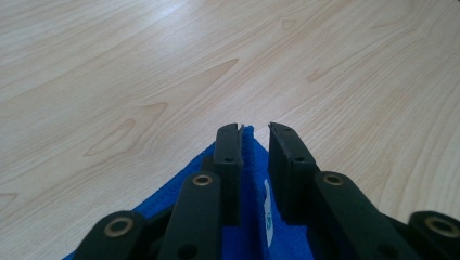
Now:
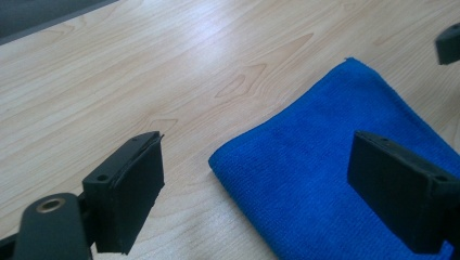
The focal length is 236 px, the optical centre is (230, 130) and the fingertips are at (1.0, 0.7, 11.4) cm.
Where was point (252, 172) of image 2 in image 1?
out of view
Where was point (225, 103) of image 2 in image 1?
[96, 166]
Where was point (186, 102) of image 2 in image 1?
[38, 163]
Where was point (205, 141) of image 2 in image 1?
[54, 230]
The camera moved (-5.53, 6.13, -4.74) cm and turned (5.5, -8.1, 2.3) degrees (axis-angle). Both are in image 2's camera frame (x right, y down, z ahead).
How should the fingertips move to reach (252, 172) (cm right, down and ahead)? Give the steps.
In image 1: out of view, so can't triangulate
Depth by eye ~ 15.2 cm
Right of the camera = (x - centre x) * depth / focal length = (252 - 230) * 15.2 / 236 = 1.4 cm
Down from the camera = (y - centre y) * depth / focal length = (172 - 130) * 15.2 / 236 = 2.7 cm
From the fingertips = (right, down, depth) - fingertips = (1.4, 2.7, 15.2) - (1.0, 0.7, 11.4) = (0.4, 2.0, 3.8) cm
Between the fingers? no
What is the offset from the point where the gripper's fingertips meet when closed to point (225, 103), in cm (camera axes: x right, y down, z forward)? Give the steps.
In image 1: (96, 166)
Lens distortion: small
Corrected for the turn = (96, 166) rotated by (-5.5, 8.1, -2.3) degrees = (137, 191)
Shift in x = 137 - 225 = -88 px
Pixels from centre = 137 - 230 = -93 px
Depth = (focal length * move right - pixels from centre * move ahead) / shift = (236 * (-5.53) - (-93) * (-4.74)) / (-88) = (-1305.08 - 440.82) / (-88) = -1745.9 / (-88) = 19.8 cm
Right of the camera = (x - centre x) * depth / focal length = (225 - 230) * 19.8 / 236 = -0.4 cm
Down from the camera = (y - centre y) * depth / focal length = (103 - 130) * 19.8 / 236 = -2.3 cm
From the fingertips = (right, down, depth) - fingertips = (-0.4, -2.3, 19.8) - (1.0, 0.7, 11.4) = (-1.4, -3.0, 8.4) cm
Between the fingers? no
